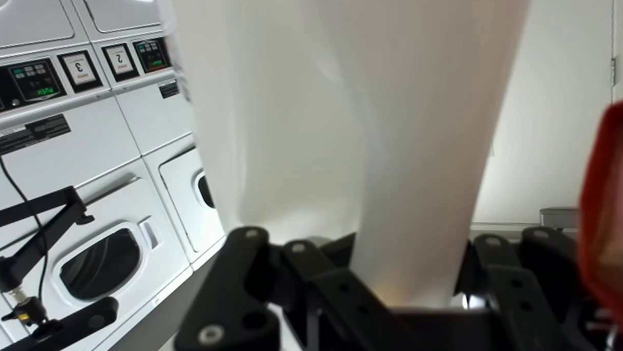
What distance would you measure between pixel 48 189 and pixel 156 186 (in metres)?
0.410

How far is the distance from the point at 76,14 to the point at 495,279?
1638 mm

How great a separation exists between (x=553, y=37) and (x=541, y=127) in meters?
0.451

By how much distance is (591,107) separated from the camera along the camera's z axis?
1834 millimetres

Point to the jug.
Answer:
[301,121]

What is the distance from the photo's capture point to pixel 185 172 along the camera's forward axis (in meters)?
1.771

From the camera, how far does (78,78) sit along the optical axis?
1.368 m

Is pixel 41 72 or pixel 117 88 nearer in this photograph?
pixel 41 72

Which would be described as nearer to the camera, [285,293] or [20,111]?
[285,293]

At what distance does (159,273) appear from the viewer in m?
1.665

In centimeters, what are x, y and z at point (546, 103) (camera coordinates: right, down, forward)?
(120.2, -36.9, 190.7)

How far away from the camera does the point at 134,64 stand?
154.1cm

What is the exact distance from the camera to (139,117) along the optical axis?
1572mm

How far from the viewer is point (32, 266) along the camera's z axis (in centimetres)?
52.7

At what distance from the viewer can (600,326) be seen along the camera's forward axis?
0.309 ft

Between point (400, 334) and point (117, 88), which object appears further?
point (117, 88)

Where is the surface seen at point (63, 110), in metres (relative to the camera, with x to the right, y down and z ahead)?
(-0.861, -0.226, 1.332)

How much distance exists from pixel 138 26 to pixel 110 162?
562 millimetres
